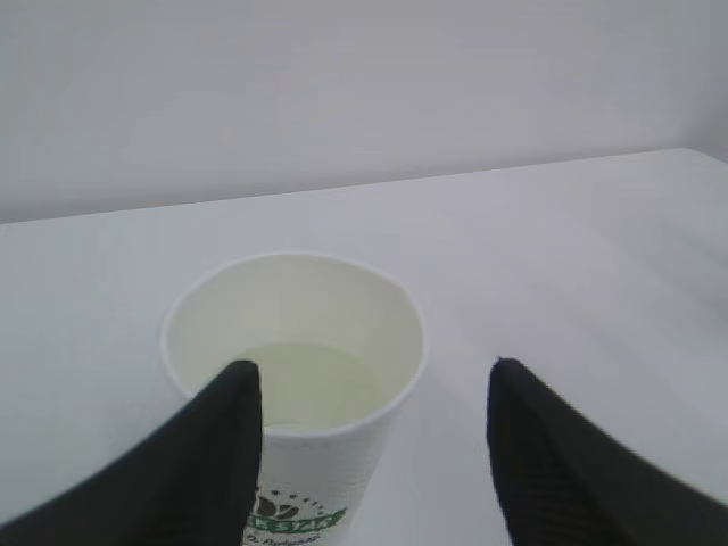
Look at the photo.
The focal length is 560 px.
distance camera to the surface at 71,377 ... 30.2 cm
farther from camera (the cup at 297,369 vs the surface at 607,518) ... the cup at 297,369
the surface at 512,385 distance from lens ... 10.0 cm
